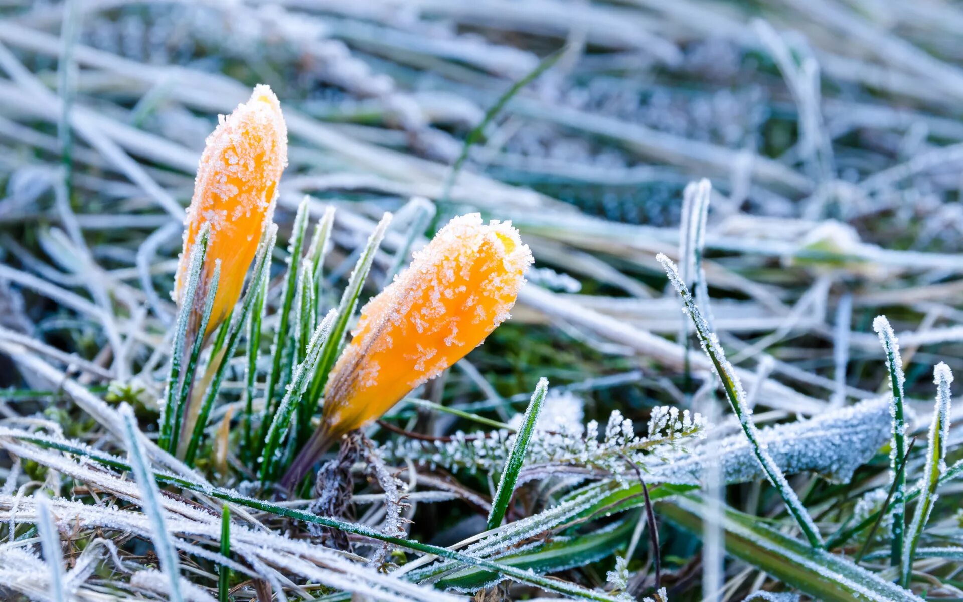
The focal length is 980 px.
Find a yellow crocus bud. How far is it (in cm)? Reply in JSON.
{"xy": [421, 325], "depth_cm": 13.0}
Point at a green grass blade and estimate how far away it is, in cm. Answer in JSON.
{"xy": [743, 407], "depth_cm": 13.8}
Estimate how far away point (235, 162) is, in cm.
13.0
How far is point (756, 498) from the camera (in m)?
0.177
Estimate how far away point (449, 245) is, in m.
0.126
